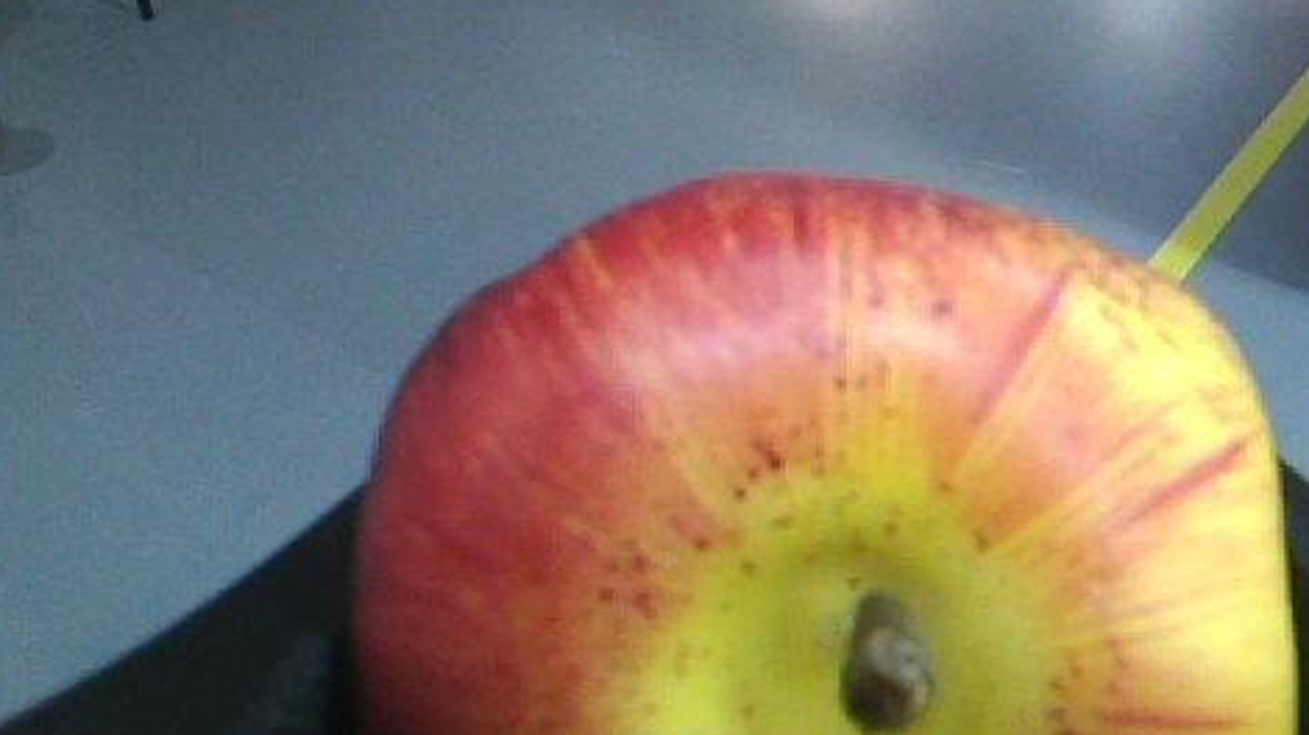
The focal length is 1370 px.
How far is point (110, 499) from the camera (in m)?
1.618
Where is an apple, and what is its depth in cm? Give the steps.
Pixel: (820, 527)
Opposite edges: (360, 540), (1282, 540)
Apparent size = 1282 - 360 = 922 px
Real size: about 6.0 cm
Depth = focal length * real size / apparent size = 1370 * 6.0 / 922 = 8.9 cm
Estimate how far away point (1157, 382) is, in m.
0.091
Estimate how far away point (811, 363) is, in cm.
8.8
